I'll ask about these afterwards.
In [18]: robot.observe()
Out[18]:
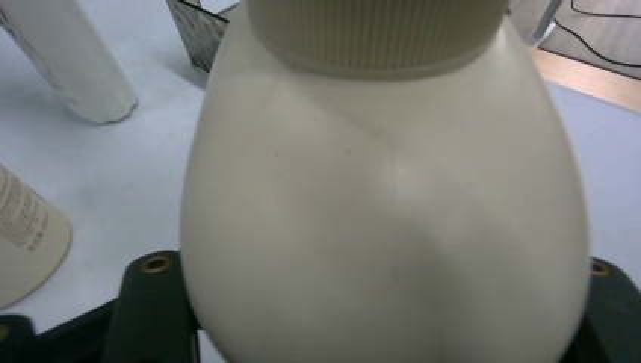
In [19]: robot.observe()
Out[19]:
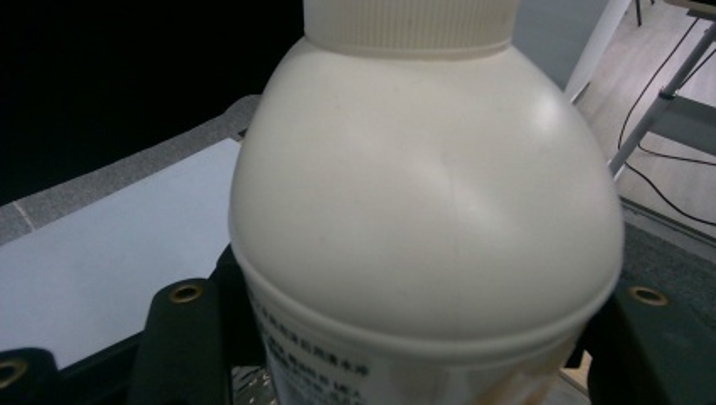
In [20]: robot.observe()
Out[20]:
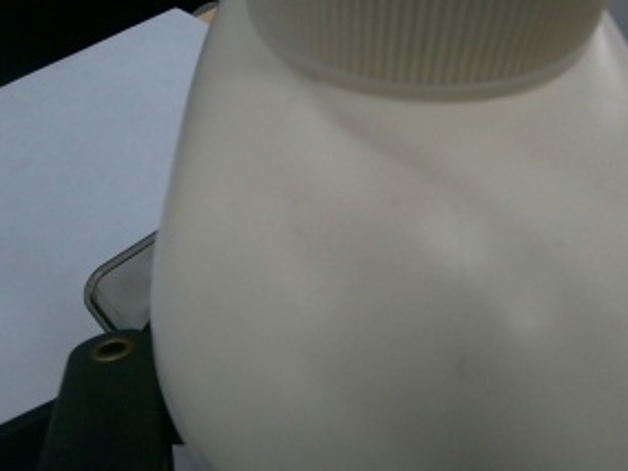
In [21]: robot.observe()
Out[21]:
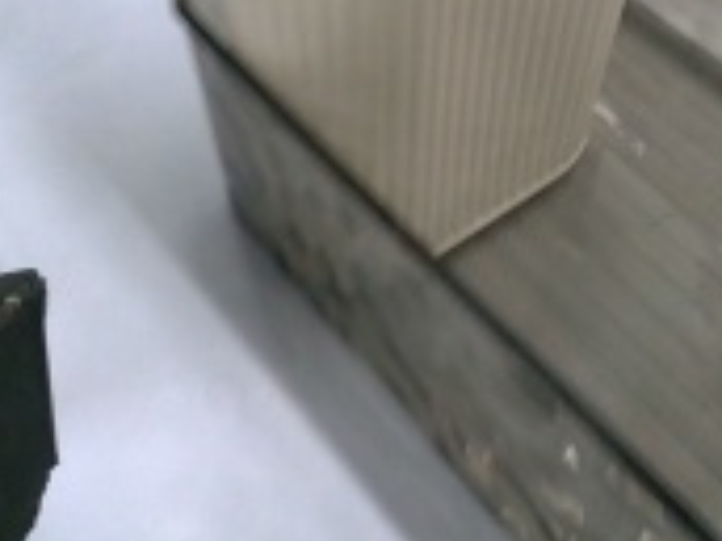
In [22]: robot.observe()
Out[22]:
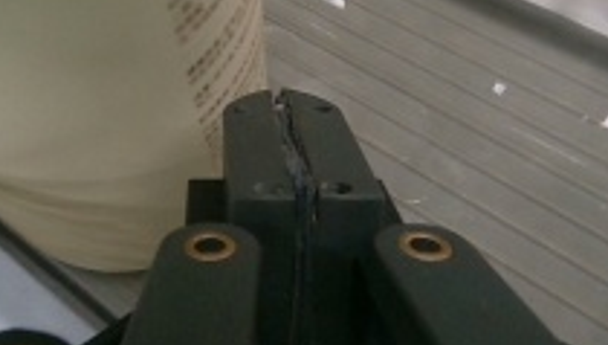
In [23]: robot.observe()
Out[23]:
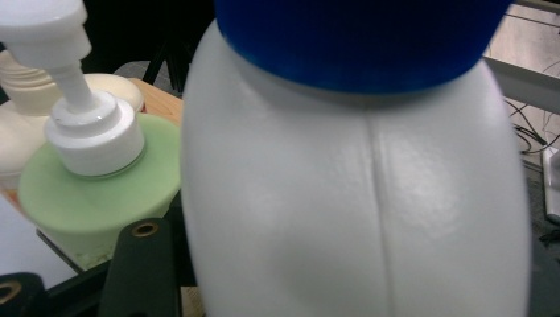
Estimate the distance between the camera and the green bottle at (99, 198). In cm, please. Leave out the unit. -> 12.5
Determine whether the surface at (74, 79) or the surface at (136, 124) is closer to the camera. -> surface at (74, 79)
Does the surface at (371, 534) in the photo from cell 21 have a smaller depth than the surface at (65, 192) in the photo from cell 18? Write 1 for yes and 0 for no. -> 1
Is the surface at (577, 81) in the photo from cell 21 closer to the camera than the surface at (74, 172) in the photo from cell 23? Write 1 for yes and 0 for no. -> 0
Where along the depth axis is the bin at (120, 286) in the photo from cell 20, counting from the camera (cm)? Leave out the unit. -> 16.2
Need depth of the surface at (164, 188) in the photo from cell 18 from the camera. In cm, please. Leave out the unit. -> 25.5
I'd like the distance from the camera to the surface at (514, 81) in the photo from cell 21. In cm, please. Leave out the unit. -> 20.0
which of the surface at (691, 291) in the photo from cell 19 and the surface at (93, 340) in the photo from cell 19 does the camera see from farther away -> surface at (691, 291) in the photo from cell 19
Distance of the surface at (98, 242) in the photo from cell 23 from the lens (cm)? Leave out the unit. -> 12.4
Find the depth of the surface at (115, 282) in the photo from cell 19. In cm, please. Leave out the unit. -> 31.5
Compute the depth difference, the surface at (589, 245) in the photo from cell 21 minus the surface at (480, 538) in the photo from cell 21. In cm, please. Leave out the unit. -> 4.1
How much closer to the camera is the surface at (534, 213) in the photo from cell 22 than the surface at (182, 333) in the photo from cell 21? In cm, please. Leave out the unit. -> 6.0
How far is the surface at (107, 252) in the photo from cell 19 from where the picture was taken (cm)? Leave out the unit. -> 33.6
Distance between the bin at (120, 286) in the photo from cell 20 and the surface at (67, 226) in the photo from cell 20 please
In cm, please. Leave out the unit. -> 13.8
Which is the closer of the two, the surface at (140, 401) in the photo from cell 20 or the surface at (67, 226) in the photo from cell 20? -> surface at (140, 401) in the photo from cell 20
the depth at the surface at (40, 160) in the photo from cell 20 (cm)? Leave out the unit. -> 31.1
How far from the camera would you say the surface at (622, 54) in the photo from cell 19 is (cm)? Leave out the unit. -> 236.9
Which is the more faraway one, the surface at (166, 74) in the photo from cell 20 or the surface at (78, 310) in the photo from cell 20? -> surface at (166, 74) in the photo from cell 20
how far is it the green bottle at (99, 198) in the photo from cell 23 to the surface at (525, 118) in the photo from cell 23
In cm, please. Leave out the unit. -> 204.9
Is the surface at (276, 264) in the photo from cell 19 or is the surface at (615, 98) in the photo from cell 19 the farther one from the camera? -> surface at (615, 98) in the photo from cell 19
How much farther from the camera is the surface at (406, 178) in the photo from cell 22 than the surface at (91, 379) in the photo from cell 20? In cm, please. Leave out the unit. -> 10.7
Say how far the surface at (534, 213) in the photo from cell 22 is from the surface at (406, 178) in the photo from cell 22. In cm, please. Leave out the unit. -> 3.3
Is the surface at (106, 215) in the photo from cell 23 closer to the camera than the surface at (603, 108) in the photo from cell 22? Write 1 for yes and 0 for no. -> 1
